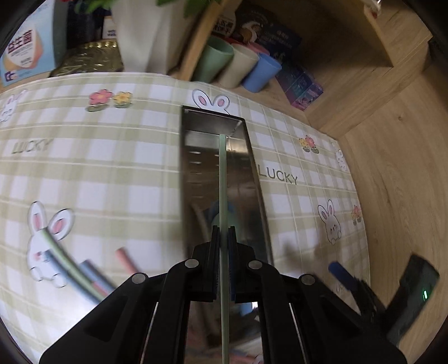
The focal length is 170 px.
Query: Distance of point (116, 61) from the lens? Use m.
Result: Estimated at 0.268 m.
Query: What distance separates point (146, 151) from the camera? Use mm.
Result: That's 203 mm.
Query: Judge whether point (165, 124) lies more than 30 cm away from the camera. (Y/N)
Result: N.
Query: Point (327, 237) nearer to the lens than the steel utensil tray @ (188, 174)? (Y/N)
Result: N.
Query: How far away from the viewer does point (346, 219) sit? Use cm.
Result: 34.8 cm from the camera.
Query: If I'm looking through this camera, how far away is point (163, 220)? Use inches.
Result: Point (163, 220) sits about 7.1 in away.
